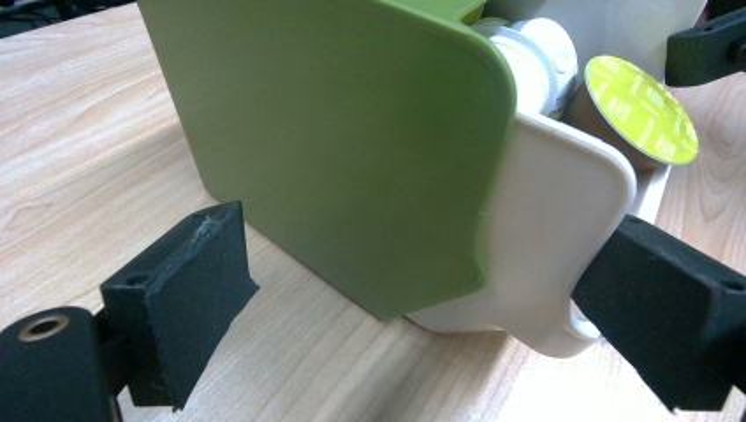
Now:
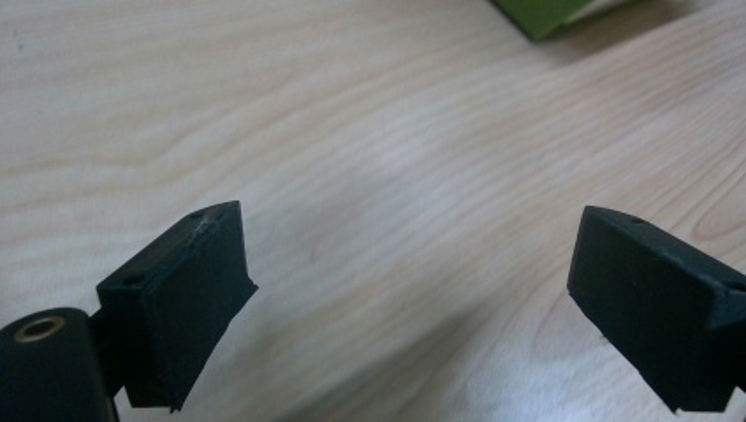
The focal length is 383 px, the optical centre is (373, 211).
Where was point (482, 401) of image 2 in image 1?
out of view
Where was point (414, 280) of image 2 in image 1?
out of view
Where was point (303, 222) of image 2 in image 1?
out of view
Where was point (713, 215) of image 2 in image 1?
out of view
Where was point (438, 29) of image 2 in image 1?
[272, 351]
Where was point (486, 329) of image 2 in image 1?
out of view
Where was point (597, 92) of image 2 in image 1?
[466, 361]
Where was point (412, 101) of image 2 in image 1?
out of view
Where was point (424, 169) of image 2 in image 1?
out of view
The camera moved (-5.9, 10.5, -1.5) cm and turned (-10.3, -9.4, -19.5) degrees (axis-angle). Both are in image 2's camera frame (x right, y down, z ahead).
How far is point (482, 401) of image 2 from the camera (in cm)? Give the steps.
Match in image 1: out of view, so can't triangulate
Estimated depth ~ 11.0 cm
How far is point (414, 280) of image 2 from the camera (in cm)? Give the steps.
Match in image 1: out of view, so can't triangulate
Estimated depth ~ 12.4 cm
